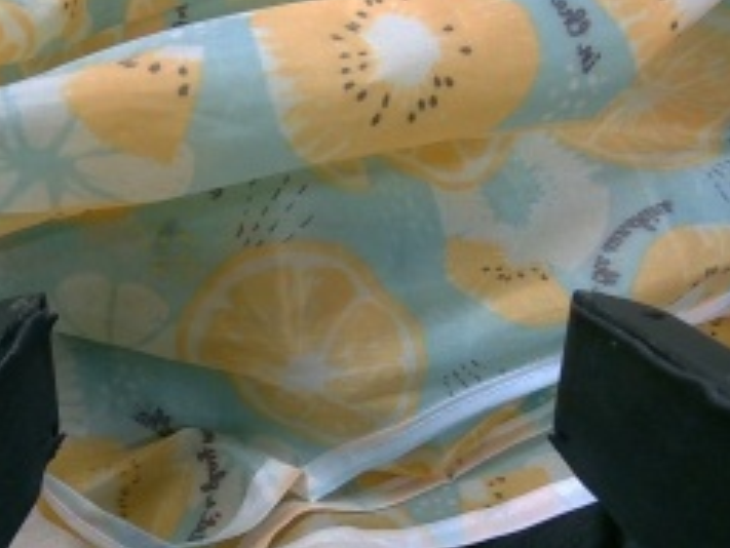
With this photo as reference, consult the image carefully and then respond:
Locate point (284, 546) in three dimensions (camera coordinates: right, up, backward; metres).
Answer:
(-0.018, -0.059, -0.144)

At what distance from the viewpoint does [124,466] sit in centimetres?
13.5

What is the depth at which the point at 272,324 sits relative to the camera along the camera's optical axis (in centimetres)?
13.8

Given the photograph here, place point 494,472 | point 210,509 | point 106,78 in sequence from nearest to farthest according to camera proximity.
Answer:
point 106,78 < point 210,509 < point 494,472

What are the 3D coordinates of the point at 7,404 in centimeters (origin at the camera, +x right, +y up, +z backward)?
(-4.2, -1.6, -7.3)

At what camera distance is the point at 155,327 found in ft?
0.400

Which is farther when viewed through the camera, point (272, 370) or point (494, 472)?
point (494, 472)

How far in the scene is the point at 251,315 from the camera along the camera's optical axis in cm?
13.6

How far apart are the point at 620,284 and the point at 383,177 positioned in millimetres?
58

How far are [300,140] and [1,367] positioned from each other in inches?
1.80

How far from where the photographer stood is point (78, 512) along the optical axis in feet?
0.404

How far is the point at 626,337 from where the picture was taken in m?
0.084

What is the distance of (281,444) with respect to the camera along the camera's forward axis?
5.80 inches

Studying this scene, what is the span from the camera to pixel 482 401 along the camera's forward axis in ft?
0.500

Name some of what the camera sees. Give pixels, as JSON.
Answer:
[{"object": "bag", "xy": [328, 189]}]

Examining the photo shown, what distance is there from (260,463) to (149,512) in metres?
0.025

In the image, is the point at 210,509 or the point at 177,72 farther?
the point at 210,509

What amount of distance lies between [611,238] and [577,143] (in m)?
0.023
